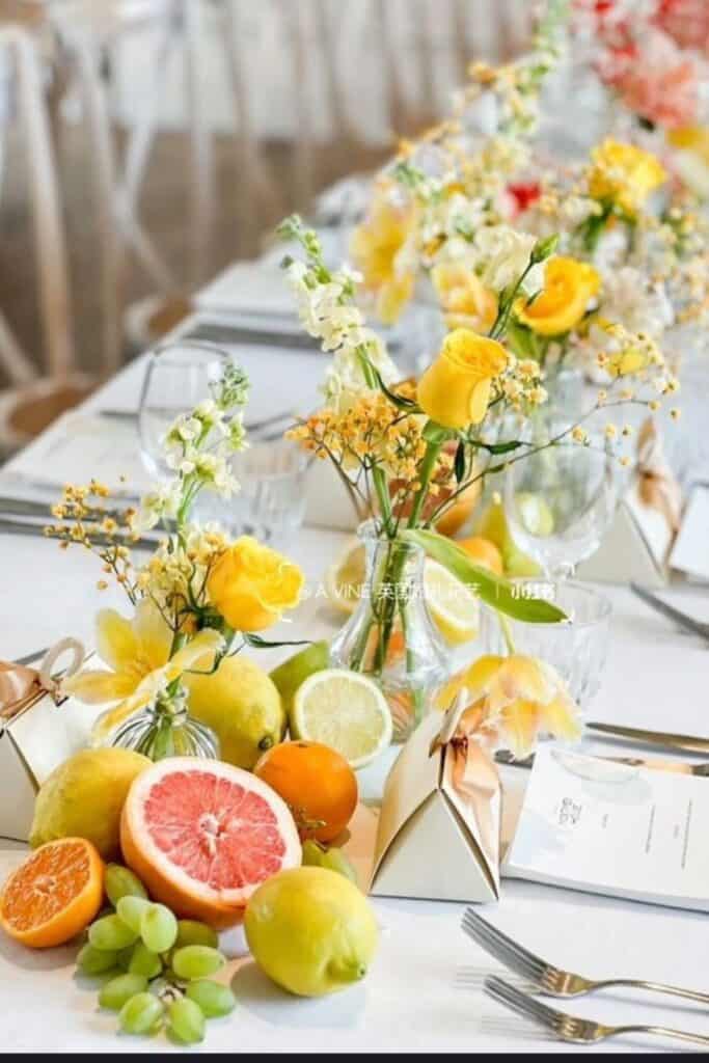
the grapefruit half at (207, 836) est. width: 10 centimeters
lens-to-gold ribbon bow at (473, 770) distance: 157 centimeters
est. length of the cream gift box at (440, 817): 12 centimeters
gripper opening for the cream gift box at (440, 817): 7 centimeters
the glass bud vase at (394, 631) size along longest axis: 14 centimeters
length estimate for the gold ribbon bow at (473, 770): 10 centimeters
